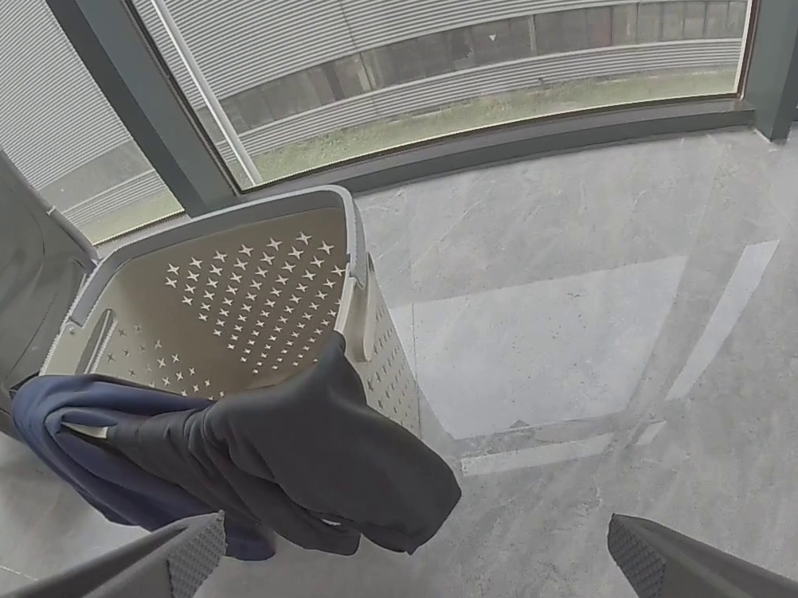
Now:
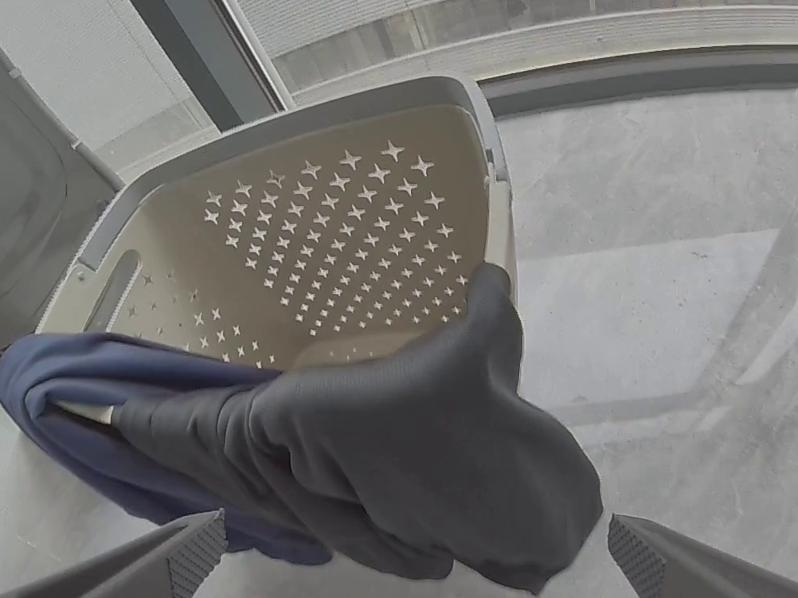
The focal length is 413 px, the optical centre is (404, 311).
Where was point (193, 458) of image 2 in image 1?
[168, 456]
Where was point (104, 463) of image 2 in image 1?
[101, 469]
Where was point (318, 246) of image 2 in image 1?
[254, 304]
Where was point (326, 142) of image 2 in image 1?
[256, 231]
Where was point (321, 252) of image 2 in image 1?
[257, 308]
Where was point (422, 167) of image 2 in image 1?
[326, 248]
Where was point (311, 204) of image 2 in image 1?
[248, 274]
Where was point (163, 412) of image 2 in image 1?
[146, 426]
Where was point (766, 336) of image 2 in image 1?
[626, 359]
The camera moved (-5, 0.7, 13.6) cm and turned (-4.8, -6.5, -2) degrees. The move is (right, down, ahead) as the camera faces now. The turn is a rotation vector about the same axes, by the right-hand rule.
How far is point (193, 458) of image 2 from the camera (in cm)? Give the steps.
Same point in image 1: (168, 456)
Lens distortion: too large to triangulate
Depth by eye ≈ 22.2 cm
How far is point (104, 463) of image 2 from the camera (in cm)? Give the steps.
Same point in image 1: (101, 469)
Lens distortion: too large to triangulate
Depth by eye ≈ 24.5 cm
